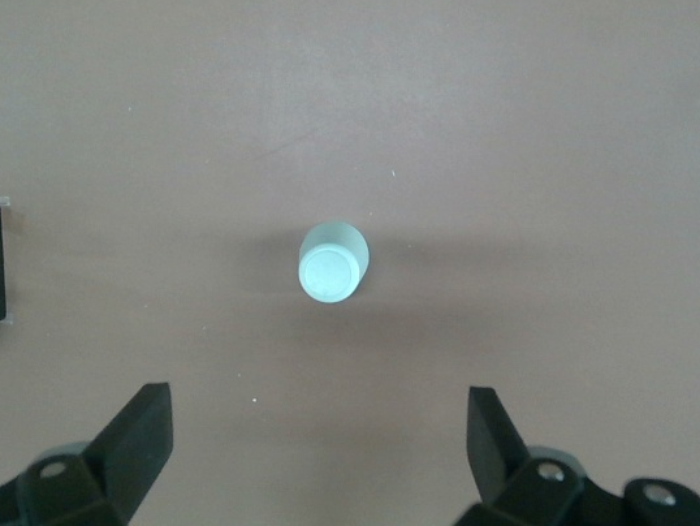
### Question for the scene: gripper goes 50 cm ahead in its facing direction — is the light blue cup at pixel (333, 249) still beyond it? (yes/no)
No

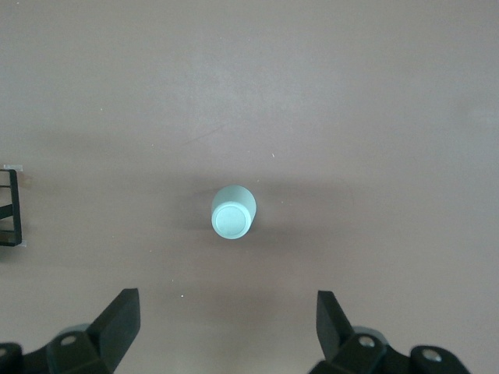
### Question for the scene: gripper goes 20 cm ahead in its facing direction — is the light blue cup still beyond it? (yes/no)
Yes

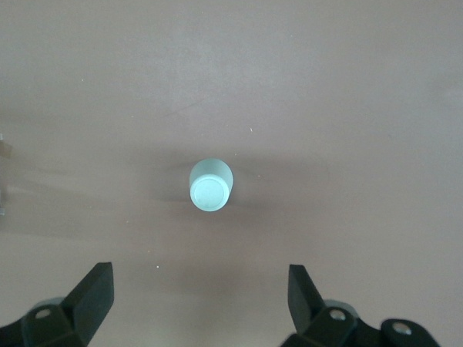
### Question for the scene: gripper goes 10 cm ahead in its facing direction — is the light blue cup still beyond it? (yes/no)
Yes

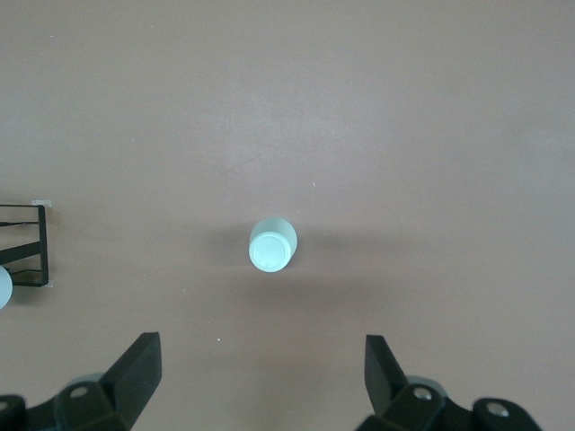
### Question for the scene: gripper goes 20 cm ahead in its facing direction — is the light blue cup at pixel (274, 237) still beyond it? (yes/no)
Yes

